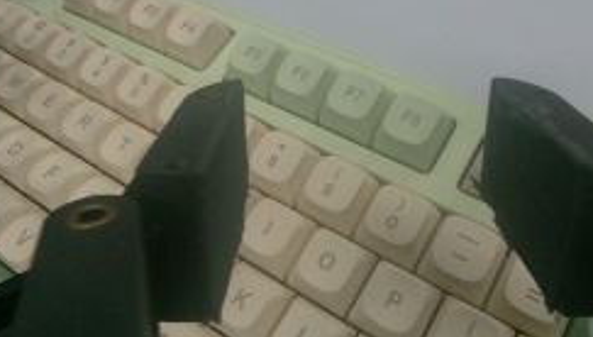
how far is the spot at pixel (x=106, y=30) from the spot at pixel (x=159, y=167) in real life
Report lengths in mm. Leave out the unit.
146
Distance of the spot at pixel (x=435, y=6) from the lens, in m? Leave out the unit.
0.223
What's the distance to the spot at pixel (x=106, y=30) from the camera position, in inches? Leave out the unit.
7.9
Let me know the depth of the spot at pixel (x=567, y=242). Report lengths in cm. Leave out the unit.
7.7
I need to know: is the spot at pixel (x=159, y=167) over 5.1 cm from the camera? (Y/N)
Y
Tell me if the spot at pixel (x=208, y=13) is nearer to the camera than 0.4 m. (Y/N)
Y
